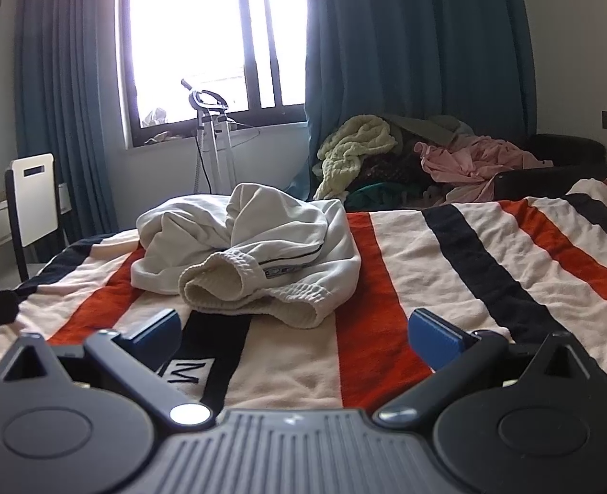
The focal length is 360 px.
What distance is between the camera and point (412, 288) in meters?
0.508

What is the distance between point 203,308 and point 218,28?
1884 mm

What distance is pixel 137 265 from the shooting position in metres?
0.575

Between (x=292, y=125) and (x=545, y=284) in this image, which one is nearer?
(x=545, y=284)

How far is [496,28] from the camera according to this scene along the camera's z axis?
1572mm

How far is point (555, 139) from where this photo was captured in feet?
5.061

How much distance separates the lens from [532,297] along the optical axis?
43.8 cm

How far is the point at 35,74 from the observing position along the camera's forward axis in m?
1.506

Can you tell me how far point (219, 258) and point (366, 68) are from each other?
5.111ft

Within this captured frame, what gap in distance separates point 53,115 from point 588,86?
292.8cm

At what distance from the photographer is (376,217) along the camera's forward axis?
0.775m

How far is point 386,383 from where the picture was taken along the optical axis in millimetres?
317

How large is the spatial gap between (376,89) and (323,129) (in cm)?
35.1

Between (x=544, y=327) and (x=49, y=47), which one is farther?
(x=49, y=47)

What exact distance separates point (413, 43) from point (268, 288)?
5.679 feet

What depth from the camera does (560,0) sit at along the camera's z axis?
46.49 inches

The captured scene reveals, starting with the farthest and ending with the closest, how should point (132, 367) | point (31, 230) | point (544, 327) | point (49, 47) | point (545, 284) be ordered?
1. point (49, 47)
2. point (31, 230)
3. point (545, 284)
4. point (544, 327)
5. point (132, 367)

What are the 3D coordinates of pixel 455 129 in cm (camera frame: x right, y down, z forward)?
(73.5, -55.8, 154.6)

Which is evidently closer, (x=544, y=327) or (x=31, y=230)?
(x=544, y=327)

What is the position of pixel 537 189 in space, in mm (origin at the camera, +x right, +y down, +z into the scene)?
(882, -203, 1123)

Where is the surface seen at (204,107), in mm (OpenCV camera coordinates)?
(-429, -604, 1429)

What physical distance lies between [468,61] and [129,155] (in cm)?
198.9

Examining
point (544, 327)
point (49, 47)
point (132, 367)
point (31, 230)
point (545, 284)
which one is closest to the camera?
point (132, 367)
